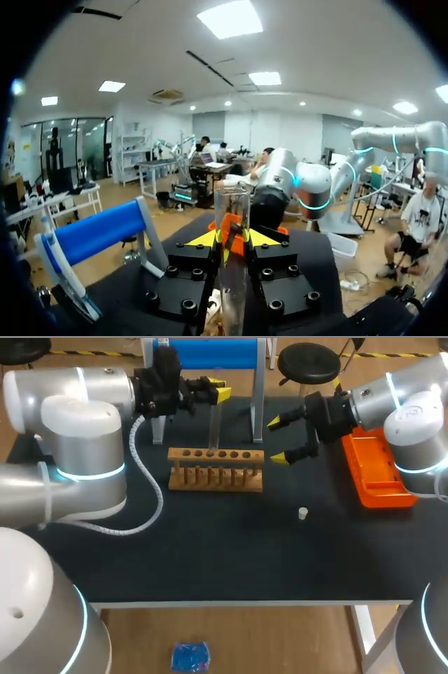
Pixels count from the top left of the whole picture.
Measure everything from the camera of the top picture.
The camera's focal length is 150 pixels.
If I'm looking through this camera, how far away is point [128, 132] in cm? No need to be exact. Around 363 cm.
Point [117, 194] to point [345, 135], how far in cm? No need to be exact. About 721 cm apart.
So how far away from us is point [152, 281] in this picture in cm? No need to be exact. The camera is 32 cm from point [152, 281].
In this picture, how far from the camera is point [334, 103] in cm? No need to be exact. About 298 cm from the camera.
Between point [152, 281] and point [306, 215], what's the distance in cm? No need to be exact. Somewhere around 52 cm.
Which is the more distant of point [335, 127] and point [306, 215]? The more distant is point [335, 127].
